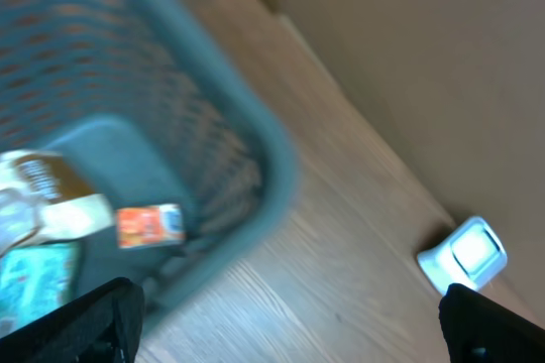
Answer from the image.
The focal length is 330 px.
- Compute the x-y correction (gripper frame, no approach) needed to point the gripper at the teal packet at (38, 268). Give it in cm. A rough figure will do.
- Left: 28 cm; down: 18 cm
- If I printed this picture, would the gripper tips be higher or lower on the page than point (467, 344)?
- Higher
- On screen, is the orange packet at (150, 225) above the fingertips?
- Yes
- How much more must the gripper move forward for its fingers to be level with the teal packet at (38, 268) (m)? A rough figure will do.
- 0.21 m
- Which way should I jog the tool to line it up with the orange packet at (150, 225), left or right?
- Left
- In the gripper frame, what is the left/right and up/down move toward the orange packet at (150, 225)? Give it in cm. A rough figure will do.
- Left: 18 cm; down: 16 cm
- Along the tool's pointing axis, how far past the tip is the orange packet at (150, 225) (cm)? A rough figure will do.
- 28 cm
